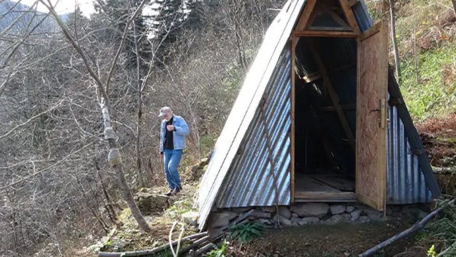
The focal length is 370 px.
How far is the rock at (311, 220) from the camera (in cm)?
498.8
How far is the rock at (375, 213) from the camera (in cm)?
498.4
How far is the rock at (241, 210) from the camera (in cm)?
488.7
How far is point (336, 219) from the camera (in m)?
5.008
